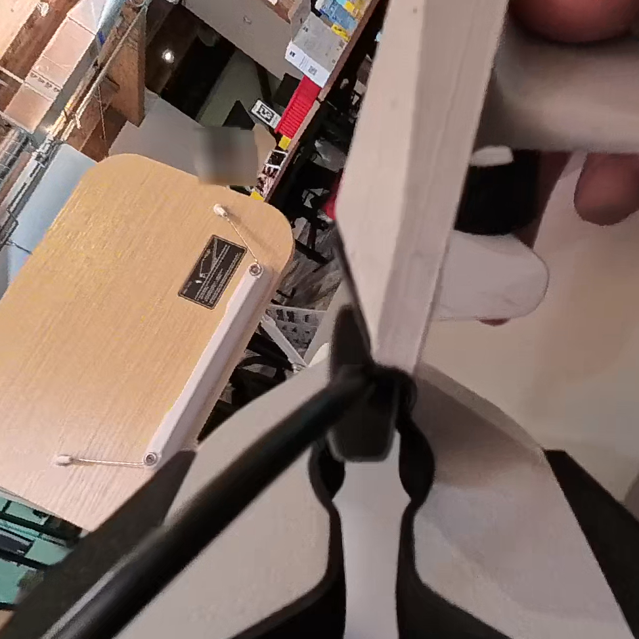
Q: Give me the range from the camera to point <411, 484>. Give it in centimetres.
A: Measured from the camera, point <411, 484> is 10 centimetres away.
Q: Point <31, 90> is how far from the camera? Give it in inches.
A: The distance between the lens and point <31, 90> is 215 inches.
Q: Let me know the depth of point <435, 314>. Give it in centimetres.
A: From the lens, point <435, 314> is about 19 centimetres away.
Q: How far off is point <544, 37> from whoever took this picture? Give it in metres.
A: Point <544, 37> sits 0.09 metres from the camera.
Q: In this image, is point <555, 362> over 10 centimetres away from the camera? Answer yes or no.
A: yes
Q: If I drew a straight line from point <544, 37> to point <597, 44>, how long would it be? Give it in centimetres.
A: Point <597, 44> lies at a distance from point <544, 37> of about 1 centimetre.
